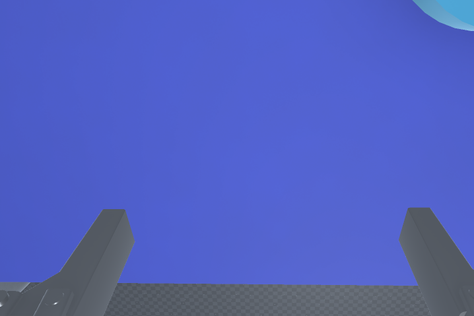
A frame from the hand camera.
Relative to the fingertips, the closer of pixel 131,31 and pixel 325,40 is pixel 325,40.
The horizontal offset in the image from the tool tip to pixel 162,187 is 6 centimetres to the left.
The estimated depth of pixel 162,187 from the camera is 21 centimetres.
